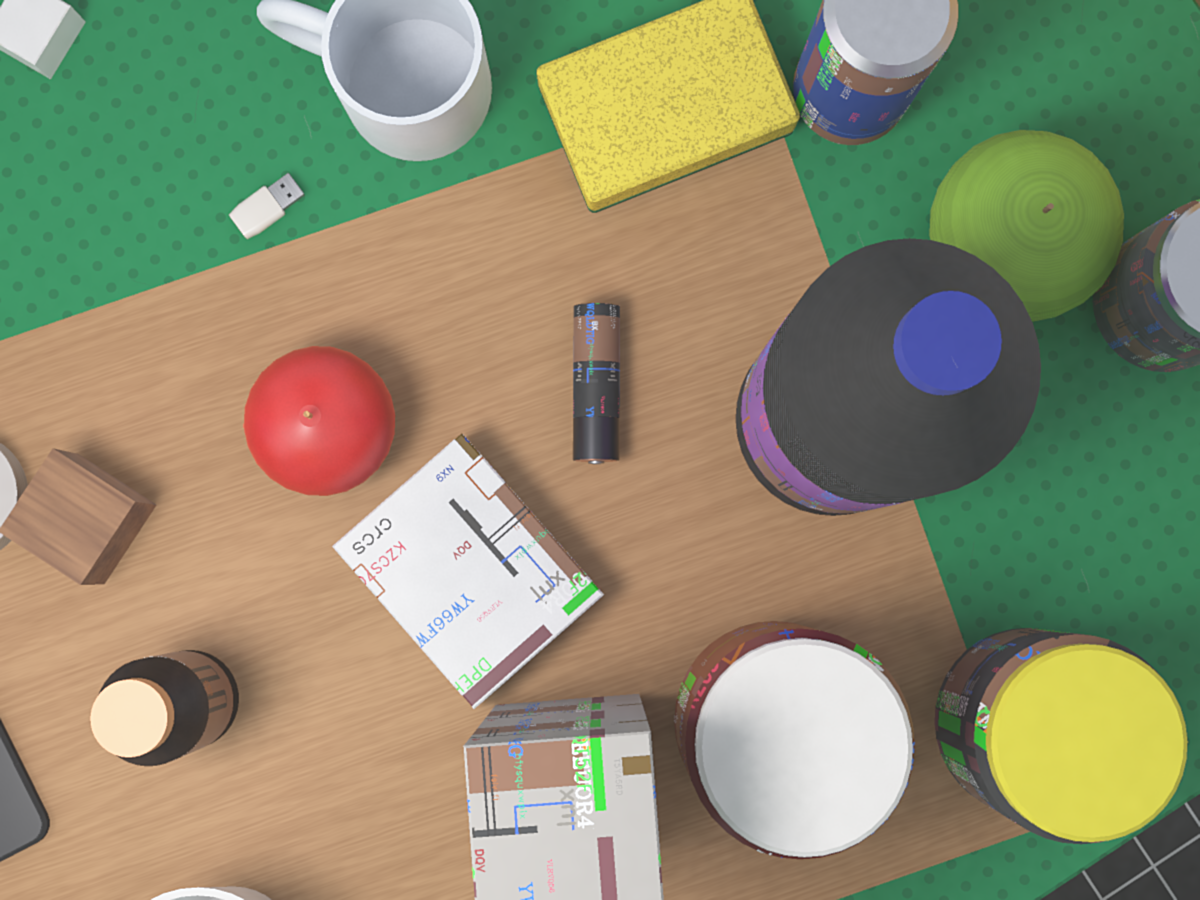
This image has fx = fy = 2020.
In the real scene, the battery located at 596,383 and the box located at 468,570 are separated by 3.9 inches, point to point.
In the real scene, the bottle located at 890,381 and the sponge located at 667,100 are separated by 11.8 inches, point to point.
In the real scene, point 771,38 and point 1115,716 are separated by 13.6 inches, point to point.
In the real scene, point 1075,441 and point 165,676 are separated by 16.3 inches, point to point.
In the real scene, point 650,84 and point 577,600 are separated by 9.1 inches, point to point.
